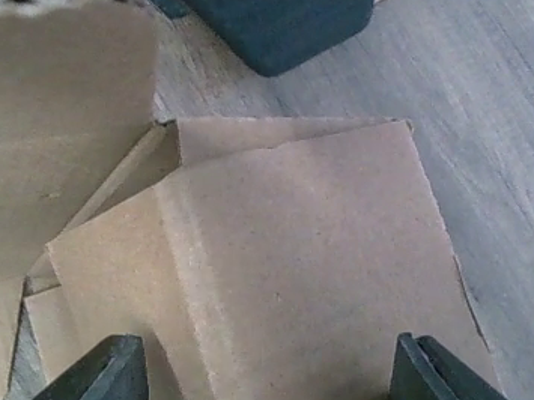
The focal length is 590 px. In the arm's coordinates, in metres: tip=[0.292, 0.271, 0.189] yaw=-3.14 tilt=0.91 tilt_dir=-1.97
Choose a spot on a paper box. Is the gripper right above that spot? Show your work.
Paper box: at (196, 251)
Going straight down, the gripper lands at: (268, 369)
Error right in the picture ≈ -0.017 m
Error up in the picture ≈ 0.016 m
Picture right, in the arm's axes = (cos(yaw), sin(yaw)) = (cos(-3.14), sin(-3.14)) = (-1.000, -0.002)
Picture up, in the arm's axes = (-sin(yaw), cos(yaw)) = (0.002, -1.000)
Move = error right · picture right + error up · picture up = -0.017 · (-1.000, -0.002) + 0.016 · (0.002, -1.000) = (0.017, -0.016) m
Target = tip + move = (0.292, 0.271) + (0.017, -0.016) = (0.309, 0.255) m
Distance to move = √(0.017² + (-0.016)²) = 0.023 m
Lined up (within 0.02 m)? 0.023 ≥ 0.02, so no
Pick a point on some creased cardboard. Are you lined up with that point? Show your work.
Creased cardboard: at (267, 269)
Going straight down, the gripper lands at: (268, 369)
Error right in the picture ≈ -0.005 m
Error up in the picture ≈ 0.014 m
Picture right, in the arm's axes = (cos(yaw), sin(yaw)) = (cos(-3.14), sin(-3.14)) = (-1.000, -0.002)
Picture up, in the arm's axes = (-sin(yaw), cos(yaw)) = (0.002, -1.000)
Move = error right · picture right + error up · picture up = -0.005 · (-1.000, -0.002) + 0.014 · (0.002, -1.000) = (0.005, -0.014) m
Target = tip + move = (0.292, 0.271) + (0.005, -0.014) = (0.297, 0.257) m
Distance to move = √(0.005² + (-0.014)²) = 0.015 m
Lined up (within 0.02 m)? 0.015 < 0.02, so yes
